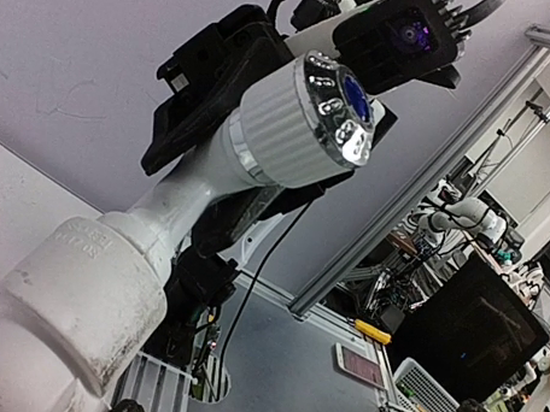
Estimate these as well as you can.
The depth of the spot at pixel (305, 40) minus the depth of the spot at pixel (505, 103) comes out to -430 millimeters.
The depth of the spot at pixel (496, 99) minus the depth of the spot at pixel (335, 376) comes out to -140 millimeters.
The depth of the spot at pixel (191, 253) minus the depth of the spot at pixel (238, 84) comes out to 404 millimeters.
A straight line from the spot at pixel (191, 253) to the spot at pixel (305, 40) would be 412 millimeters long.
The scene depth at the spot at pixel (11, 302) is 79 millimeters.
